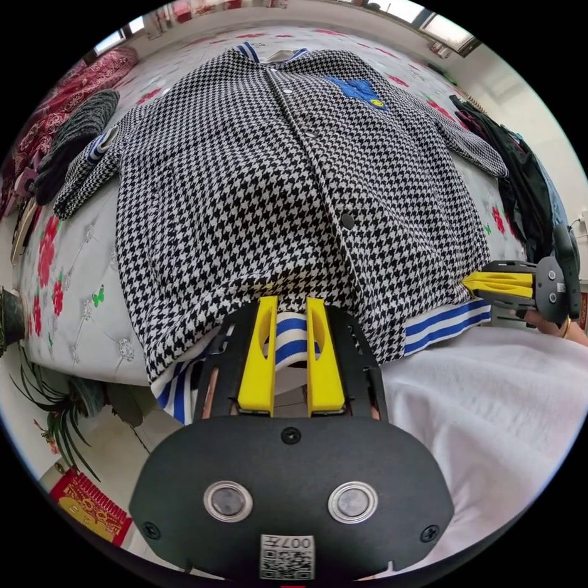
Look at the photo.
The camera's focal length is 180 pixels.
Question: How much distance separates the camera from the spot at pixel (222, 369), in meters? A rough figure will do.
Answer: Estimated at 0.07 meters.

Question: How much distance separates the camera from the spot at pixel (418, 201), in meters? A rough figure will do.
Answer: Estimated at 0.18 meters.

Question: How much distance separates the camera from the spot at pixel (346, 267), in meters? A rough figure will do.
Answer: Estimated at 0.17 meters.

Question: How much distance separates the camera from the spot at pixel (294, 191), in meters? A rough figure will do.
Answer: Estimated at 0.17 meters.

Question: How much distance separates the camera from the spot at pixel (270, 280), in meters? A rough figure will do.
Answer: Estimated at 0.16 meters.

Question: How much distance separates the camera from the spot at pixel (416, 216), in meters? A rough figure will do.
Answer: Estimated at 0.19 meters.

